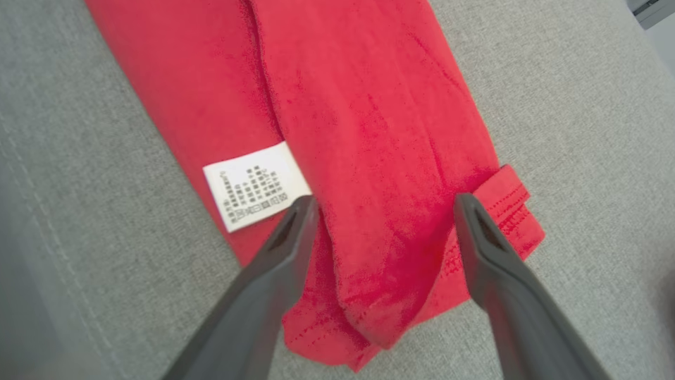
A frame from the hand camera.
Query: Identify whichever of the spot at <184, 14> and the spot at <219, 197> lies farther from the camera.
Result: The spot at <184, 14> lies farther out.
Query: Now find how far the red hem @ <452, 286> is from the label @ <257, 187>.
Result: ~8.4 centimeters
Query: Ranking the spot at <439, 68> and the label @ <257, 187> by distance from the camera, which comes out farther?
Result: The spot at <439, 68>, I'd say.
